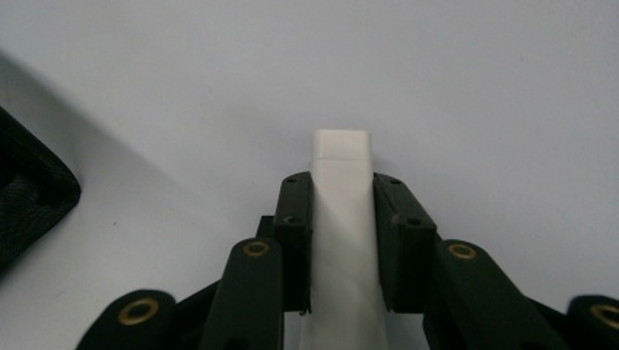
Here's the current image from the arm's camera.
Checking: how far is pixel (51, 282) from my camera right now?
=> 10.3 cm
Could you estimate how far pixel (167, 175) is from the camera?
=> 12.0 cm
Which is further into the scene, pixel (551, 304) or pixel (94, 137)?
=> pixel (94, 137)
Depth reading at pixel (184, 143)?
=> 12.6 cm
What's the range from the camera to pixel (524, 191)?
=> 11.9 cm
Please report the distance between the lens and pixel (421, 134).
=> 12.9 cm
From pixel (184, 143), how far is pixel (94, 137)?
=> 3.7 cm
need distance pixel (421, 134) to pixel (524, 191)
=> 4.4 cm
